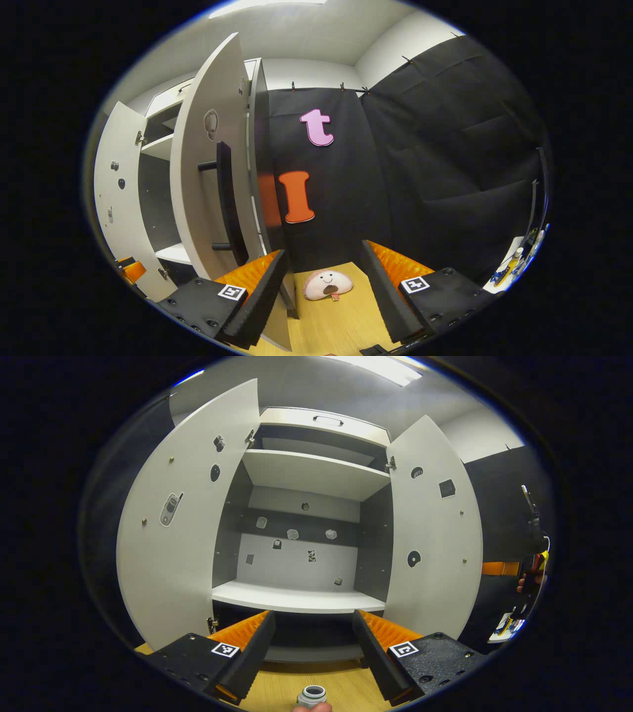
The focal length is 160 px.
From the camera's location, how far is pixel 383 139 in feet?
3.048

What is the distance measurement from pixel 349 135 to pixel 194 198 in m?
0.952

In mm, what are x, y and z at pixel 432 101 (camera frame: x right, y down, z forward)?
(580, -456, 542)

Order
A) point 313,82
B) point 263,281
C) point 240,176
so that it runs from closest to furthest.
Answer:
point 263,281 → point 240,176 → point 313,82

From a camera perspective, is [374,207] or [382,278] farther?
[374,207]

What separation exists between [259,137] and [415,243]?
3.158 feet

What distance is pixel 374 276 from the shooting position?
9.3cm

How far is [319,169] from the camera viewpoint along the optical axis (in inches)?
35.21

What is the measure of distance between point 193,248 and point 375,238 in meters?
0.981

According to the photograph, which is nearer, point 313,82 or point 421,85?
point 421,85

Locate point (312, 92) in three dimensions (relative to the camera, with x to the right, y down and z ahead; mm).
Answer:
(-33, -718, 963)

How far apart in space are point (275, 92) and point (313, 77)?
66.5 cm

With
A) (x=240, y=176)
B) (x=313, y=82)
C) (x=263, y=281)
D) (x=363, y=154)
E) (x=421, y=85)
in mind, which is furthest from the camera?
(x=313, y=82)

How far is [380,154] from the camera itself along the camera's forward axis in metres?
0.957

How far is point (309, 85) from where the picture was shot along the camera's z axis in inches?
48.45

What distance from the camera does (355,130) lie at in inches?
37.72

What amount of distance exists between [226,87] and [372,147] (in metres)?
0.920

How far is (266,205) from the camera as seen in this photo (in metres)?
0.424

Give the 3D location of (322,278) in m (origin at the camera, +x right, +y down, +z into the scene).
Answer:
(0.025, 0.474, 0.566)

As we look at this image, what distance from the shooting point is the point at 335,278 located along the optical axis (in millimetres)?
571

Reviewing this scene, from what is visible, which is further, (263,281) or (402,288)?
(263,281)

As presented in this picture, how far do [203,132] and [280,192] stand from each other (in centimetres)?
72.4

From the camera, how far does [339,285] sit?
563 millimetres
